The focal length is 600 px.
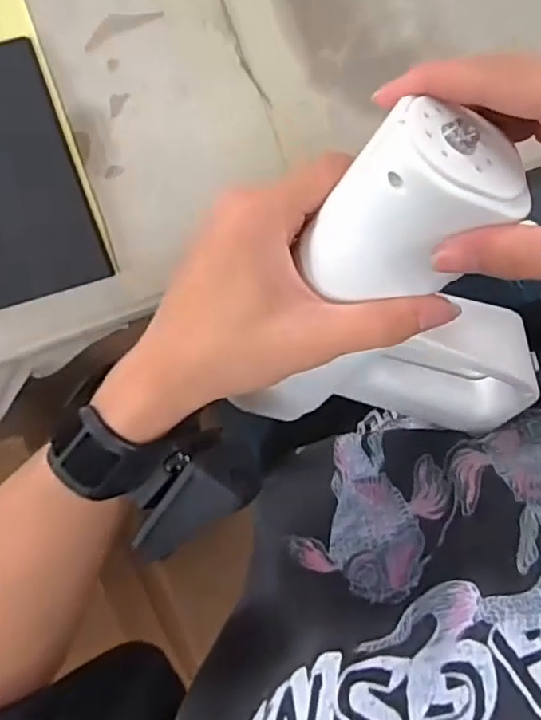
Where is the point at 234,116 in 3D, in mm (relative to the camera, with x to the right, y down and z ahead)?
(-22, -162, 387)

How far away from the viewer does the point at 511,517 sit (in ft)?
1.014

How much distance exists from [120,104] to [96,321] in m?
0.146

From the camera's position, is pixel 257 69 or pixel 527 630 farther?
pixel 257 69

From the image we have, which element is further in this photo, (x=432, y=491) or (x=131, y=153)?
(x=131, y=153)

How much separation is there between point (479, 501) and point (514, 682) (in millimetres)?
105

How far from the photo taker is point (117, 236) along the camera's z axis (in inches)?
16.62

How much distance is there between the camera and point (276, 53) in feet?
1.217

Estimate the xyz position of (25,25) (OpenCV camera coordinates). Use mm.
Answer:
(-152, -215, 388)

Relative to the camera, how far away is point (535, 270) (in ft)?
0.672

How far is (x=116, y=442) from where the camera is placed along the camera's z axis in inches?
11.33

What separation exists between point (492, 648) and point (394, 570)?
3.43 inches

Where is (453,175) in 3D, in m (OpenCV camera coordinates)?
(0.065, -0.065, 0.197)

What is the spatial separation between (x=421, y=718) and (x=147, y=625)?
2.122 ft

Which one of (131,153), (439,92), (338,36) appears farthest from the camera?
(131,153)

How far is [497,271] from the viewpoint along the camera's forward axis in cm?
21.1

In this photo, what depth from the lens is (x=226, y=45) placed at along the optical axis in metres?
0.373

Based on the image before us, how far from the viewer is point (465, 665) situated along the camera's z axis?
0.856 ft

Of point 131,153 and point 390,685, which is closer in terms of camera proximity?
point 390,685

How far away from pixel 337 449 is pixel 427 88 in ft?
0.968

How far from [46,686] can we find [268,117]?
1.120 ft

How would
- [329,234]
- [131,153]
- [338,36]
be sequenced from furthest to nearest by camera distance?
[131,153]
[338,36]
[329,234]

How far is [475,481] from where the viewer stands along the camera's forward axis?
344 mm
